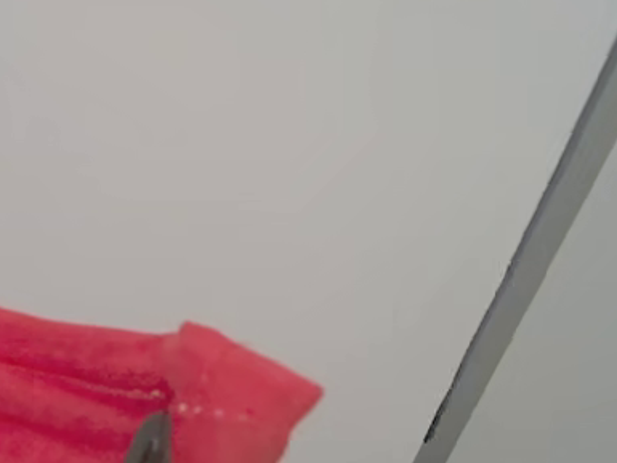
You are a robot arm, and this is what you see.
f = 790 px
1. Estimate how far from the lens the slanted metal frame bar seen at <572, 170> is. In centimeters, please.
approx. 45.2 cm
2. Estimate, in the real 3D scene, the distance from the slanted metal frame bar seen at <572, 170> to point <468, 101>. In centimeters, please.
approx. 7.4 cm
3. what depth is point <157, 301> at
In centimeters, please.
approx. 47.6 cm
4. Between point <250, 201> and point <157, 301>, what's the distance in centimeters?
approx. 8.9 cm
5. Kindly provide the distance between point <79, 266> and point <427, 116>. In centimeters, please.
approx. 21.5 cm
6. How far into the scene is point <468, 101>, counting from the camera in centimeters?
approx. 42.4 cm
7. How far into the scene is point <427, 116>, counting from the camera in centimeters?
approx. 42.7 cm
